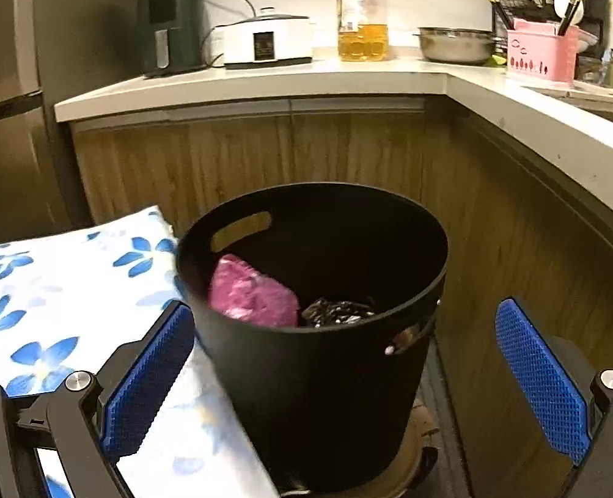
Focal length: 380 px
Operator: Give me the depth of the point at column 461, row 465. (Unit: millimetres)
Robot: 716 millimetres
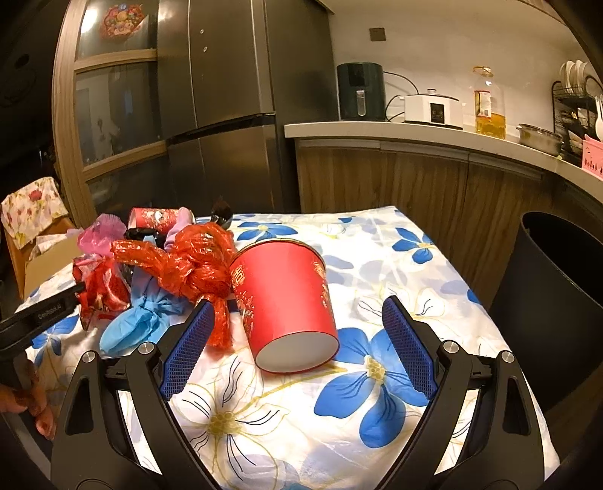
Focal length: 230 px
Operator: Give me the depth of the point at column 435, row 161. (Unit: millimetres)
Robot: 586 millimetres
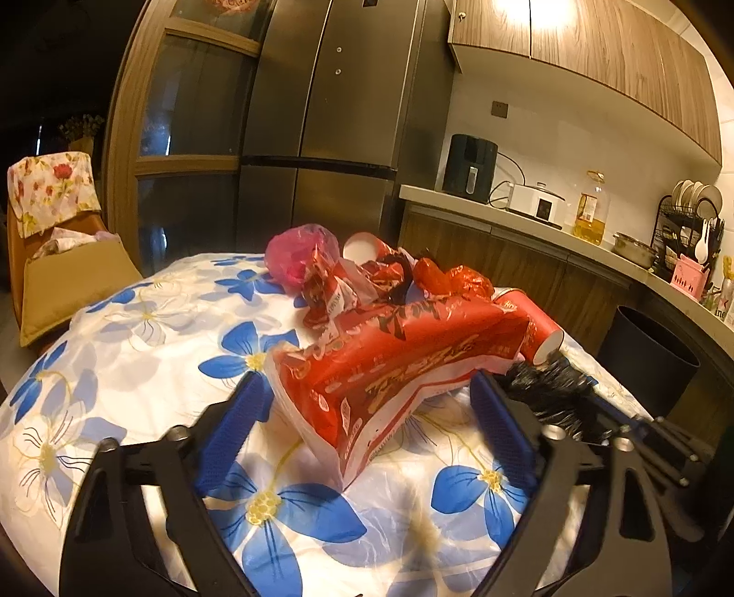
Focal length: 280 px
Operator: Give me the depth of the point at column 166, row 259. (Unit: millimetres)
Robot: 979 millimetres
